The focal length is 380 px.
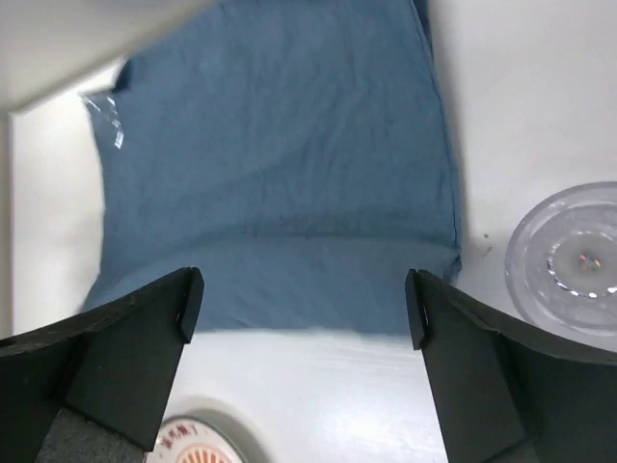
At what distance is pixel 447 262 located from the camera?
0.285 m

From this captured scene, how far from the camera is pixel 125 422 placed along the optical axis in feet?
0.318

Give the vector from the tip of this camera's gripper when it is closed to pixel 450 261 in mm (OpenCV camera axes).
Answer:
(107, 6, 136)

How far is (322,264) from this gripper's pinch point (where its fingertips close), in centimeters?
19.2

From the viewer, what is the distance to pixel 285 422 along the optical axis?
36.7cm

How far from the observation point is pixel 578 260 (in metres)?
0.249

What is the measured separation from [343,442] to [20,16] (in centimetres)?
57.2

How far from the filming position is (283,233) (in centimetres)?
36.2

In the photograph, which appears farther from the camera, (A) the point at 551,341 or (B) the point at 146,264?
(B) the point at 146,264

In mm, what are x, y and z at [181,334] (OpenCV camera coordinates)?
(-49, 38, 135)

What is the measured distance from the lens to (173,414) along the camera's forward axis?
1.481 ft

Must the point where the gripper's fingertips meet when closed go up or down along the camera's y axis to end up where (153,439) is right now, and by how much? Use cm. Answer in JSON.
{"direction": "down", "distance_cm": 4.5}

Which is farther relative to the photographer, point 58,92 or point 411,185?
point 58,92

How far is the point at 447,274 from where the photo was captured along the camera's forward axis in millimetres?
286

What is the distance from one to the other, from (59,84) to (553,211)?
2.316 feet

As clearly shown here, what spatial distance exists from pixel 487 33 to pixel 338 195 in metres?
0.168

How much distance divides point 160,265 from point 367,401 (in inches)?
11.19

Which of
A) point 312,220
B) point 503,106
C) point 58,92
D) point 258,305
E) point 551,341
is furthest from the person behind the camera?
point 58,92

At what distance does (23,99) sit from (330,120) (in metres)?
0.622

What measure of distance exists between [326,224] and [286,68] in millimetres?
160

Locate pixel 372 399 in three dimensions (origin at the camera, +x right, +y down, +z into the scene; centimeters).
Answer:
(4.7, 14.6, 32.1)

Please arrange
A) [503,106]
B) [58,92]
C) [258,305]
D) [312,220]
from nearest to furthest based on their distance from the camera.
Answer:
[503,106] < [312,220] < [258,305] < [58,92]

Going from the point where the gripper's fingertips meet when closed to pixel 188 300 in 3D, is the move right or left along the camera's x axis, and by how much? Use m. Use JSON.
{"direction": "left", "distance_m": 0.043}

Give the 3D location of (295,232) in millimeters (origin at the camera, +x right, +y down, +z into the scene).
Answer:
(-20, 4, 355)

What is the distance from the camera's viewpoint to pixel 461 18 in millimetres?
290

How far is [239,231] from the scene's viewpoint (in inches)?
15.37

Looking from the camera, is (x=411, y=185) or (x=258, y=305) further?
(x=258, y=305)
